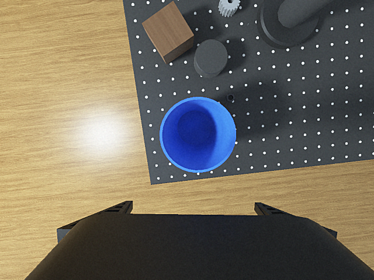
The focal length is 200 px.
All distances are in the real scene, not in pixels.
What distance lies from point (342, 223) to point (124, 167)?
1.35 meters

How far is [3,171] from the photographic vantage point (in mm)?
1159

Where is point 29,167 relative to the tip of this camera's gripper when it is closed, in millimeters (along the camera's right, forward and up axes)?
(-907, 994, -103)

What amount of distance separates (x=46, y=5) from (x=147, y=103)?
3.716ft

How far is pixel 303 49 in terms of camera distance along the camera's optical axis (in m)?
0.33

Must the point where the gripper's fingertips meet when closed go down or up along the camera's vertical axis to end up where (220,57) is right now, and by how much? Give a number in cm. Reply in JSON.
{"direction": "up", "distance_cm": 17.1}

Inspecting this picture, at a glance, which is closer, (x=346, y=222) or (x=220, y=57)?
(x=220, y=57)

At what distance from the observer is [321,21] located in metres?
0.32

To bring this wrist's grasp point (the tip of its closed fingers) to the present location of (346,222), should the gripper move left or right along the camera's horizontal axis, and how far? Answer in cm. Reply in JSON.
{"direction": "right", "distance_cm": 95.9}

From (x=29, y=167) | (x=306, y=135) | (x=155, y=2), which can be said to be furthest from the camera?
(x=29, y=167)

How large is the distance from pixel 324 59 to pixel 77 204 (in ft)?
4.36

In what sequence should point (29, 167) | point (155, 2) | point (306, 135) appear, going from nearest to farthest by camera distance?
point (155, 2) → point (306, 135) → point (29, 167)

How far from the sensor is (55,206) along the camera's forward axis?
47.00 inches

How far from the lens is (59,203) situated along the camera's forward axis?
1.19m

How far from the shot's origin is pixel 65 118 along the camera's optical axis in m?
1.11

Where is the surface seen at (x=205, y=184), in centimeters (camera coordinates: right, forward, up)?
(10.4, 117.7, -26.1)

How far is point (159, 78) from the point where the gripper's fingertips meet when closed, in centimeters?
23.3

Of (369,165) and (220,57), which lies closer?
(220,57)

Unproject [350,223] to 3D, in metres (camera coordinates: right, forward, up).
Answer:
(0.990, 1.219, -0.503)

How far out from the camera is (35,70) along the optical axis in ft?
3.53

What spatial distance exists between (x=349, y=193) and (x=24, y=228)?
194.8cm

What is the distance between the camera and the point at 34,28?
104.3 cm

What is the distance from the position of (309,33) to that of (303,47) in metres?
0.03

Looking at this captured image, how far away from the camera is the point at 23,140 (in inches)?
44.56

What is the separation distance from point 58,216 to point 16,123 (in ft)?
1.92

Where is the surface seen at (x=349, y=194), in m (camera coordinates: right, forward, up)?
(0.957, 1.191, -0.322)
